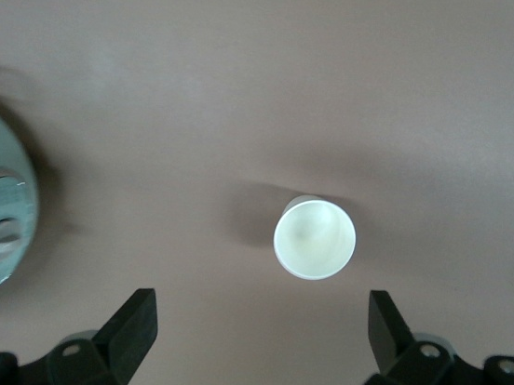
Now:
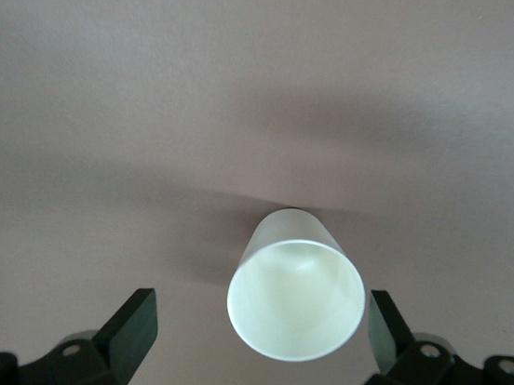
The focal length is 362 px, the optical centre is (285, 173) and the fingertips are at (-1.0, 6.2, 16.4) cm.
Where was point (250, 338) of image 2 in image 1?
[286, 262]
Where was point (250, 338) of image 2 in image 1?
[285, 262]
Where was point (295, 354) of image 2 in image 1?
[313, 274]
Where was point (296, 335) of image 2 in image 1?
[313, 265]
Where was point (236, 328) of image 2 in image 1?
[278, 256]
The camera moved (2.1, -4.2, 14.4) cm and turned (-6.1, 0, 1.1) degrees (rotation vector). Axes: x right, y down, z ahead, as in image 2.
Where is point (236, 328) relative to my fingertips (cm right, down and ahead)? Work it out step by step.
In image 1: (278, 256)
Lens distortion: small
With the camera's turn undone = (278, 256) rotated by (6.1, 0, -1.1) degrees = (279, 216)
Parallax in y = 216 - 328 = -112 px
Pixels from centre = 216 - 173 = 43 px
Depth = (focal length * move down - pixels from centre * move ahead) / parallax = (362 * (-4.2) - 43 * 14.4) / (-112) = (-1520.4 - 619.2) / (-112) = -2139.6 / (-112) = 19.1 cm
Right of the camera = (x - centre x) * depth / focal length = (236 - 285) * 19.1 / 362 = -2.6 cm
Down from the camera = (y - centre y) * depth / focal length = (328 - 173) * 19.1 / 362 = 8.2 cm
From the fingertips = (right, down, depth) - fingertips = (-2.6, 8.2, 19.1) - (-1.0, 6.2, 16.4) = (-1.6, 2.0, 2.7) cm
Would closing now pinch that exact spot? no
